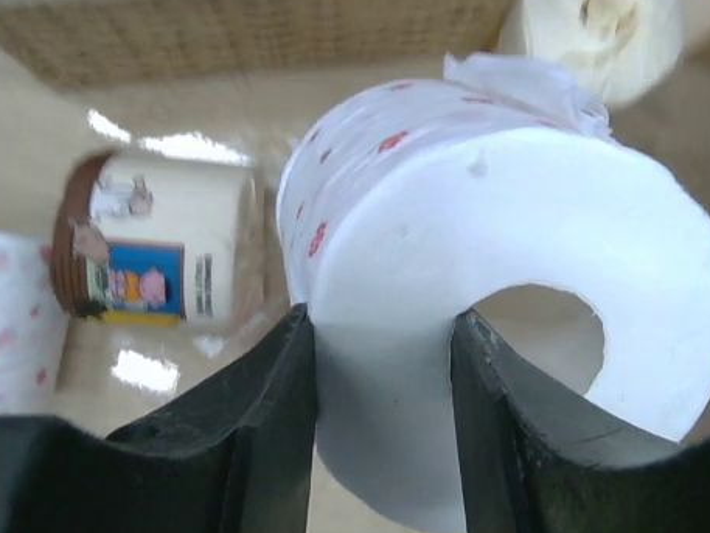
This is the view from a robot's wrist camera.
The scene depth at point (x=61, y=299) is 390 mm.
The segment joining point (x=168, y=306) and point (x=424, y=126) has a length of 283 mm.
Point (x=372, y=139) has a depth from the camera of 154 mm.
The photo places point (x=210, y=308) at a depth of 385 mm.
The distance between the lens and point (x=168, y=306) is 385 mm.
